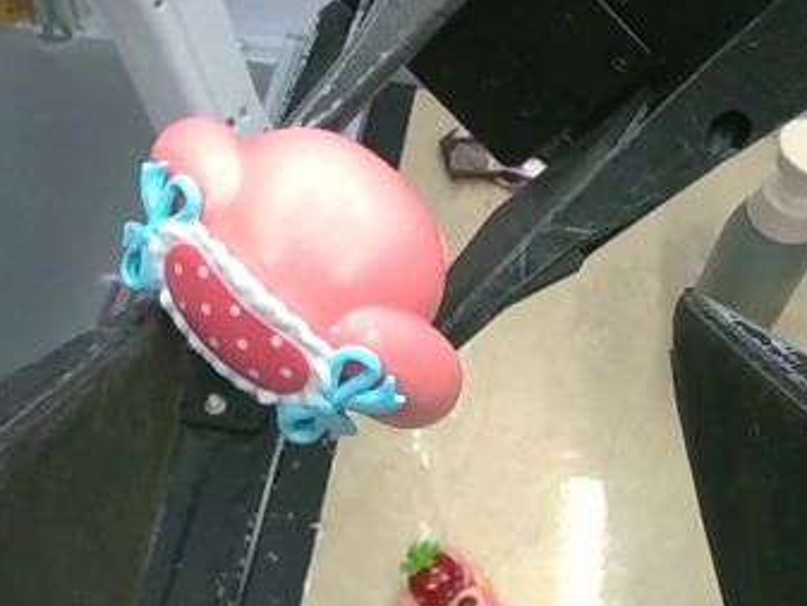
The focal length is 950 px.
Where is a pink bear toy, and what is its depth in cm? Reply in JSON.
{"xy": [286, 247], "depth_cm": 12.1}
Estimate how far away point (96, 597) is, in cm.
10.8
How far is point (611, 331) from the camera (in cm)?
71.0
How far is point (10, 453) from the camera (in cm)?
8.7
